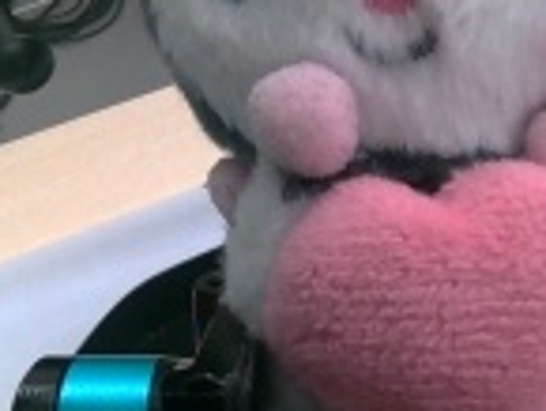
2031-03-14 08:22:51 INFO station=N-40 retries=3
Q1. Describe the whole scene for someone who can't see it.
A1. A close-up shows a grey and white plush toy with a stitched smile, holding a fuzzy pink heart. Behind it are a light wood-coloured surface and a pale bluish-white one, with some dark cables at the top left. A black part with a shiny turquoise band pokes in at the lower left.

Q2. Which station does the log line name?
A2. The log line names station N-40.

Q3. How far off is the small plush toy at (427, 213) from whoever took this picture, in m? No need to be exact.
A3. The small plush toy at (427, 213) is at a depth of 0.06 meters.

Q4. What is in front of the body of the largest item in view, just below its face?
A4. A fuzzy pink heart is in front of the plush toy's body.

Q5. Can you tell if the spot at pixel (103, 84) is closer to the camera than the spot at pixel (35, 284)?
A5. no

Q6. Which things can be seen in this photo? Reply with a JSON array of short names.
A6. ["grey and white plush toy", "pink heart", "black part with a shiny turquoise band", "light wood-coloured surface", "pale bluish-white surface", "dark cables"]

